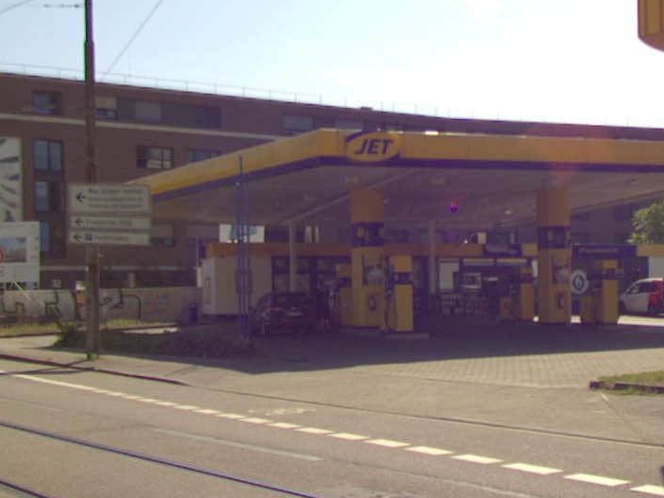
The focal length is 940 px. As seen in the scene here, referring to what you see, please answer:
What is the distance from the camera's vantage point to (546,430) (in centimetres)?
1036

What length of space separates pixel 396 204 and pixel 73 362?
13.1m

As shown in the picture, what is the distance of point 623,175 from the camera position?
28285 millimetres

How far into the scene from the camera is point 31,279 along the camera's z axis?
1949 inches

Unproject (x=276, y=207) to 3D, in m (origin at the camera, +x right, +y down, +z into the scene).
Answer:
(-1.97, -1.44, 35.12)

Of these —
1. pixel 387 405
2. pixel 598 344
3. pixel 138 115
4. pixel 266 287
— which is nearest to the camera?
pixel 387 405

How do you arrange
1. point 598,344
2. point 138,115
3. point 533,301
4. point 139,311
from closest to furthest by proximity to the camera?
point 598,344 → point 533,301 → point 139,311 → point 138,115

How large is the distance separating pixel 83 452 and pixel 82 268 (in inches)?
2502

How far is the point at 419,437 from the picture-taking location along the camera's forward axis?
10177mm

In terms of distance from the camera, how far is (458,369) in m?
19.2

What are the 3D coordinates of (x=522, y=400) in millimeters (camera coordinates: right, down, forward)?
(2787, 2146, 13290)

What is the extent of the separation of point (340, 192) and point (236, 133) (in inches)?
1880

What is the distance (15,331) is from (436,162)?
108 feet

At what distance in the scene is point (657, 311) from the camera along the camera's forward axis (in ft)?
140

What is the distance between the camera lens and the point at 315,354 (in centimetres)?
2532

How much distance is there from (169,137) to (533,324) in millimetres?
46304

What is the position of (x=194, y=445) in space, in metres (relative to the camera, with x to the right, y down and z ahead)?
(-1.41, 2.01, 9.88)

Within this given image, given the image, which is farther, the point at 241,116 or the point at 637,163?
the point at 241,116

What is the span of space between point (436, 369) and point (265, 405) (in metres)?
5.71

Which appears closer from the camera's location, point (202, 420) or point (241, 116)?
point (202, 420)

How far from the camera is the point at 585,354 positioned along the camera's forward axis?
2152 centimetres

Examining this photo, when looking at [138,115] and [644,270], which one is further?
[138,115]

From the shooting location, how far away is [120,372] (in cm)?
2241
